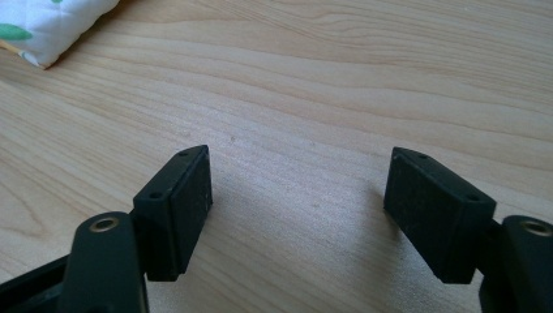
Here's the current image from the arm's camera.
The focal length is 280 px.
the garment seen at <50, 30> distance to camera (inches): 5.1
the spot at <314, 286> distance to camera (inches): 3.6
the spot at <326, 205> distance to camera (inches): 4.1
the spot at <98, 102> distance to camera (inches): 5.0
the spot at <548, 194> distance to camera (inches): 4.2
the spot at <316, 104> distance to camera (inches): 5.0
